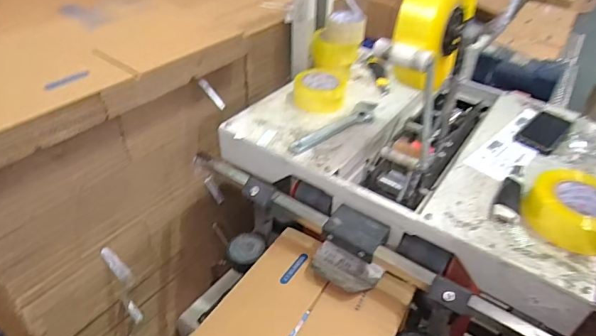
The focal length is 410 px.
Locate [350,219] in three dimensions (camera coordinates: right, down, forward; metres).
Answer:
(0.089, 0.086, 0.687)

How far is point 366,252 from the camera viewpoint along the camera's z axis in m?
0.648

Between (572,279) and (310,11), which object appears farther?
(310,11)

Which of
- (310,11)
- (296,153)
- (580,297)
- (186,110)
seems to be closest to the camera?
(580,297)

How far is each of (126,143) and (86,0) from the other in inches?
15.26

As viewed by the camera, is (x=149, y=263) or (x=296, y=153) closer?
(x=296, y=153)

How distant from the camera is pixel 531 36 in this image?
5.555 feet

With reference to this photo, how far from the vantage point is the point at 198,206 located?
105.3 cm

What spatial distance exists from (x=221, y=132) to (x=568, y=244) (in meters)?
0.624

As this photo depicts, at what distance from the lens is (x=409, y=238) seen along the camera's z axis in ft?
2.193

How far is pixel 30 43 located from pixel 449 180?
80.6 centimetres

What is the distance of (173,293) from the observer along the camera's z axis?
1108mm

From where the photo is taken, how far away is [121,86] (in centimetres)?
69.3

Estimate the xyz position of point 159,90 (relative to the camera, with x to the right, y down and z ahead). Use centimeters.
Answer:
(-25.2, -14.2, 76.2)

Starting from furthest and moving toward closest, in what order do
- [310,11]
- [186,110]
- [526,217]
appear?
1. [310,11]
2. [186,110]
3. [526,217]

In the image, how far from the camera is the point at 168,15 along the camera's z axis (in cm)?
94.5

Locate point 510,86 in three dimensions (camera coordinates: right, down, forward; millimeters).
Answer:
(518, -199, 965)

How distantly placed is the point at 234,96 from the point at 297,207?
0.375 metres

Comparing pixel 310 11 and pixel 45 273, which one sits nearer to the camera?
pixel 45 273

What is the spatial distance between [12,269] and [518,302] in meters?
0.802

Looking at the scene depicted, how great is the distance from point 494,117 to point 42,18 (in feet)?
3.127

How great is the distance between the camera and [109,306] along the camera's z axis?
3.043ft

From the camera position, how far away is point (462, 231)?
2.019 ft
